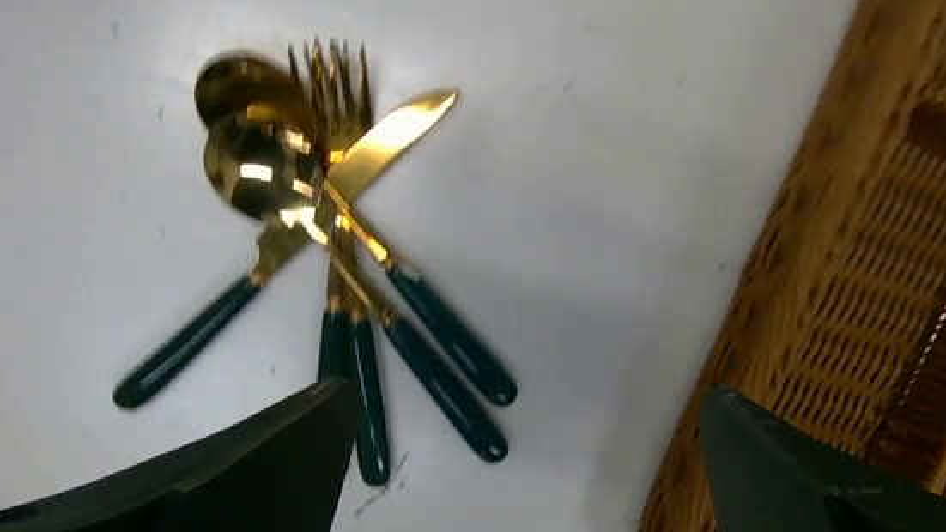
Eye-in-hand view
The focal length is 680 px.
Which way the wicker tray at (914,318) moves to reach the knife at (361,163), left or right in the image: left.
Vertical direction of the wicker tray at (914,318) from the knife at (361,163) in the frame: down
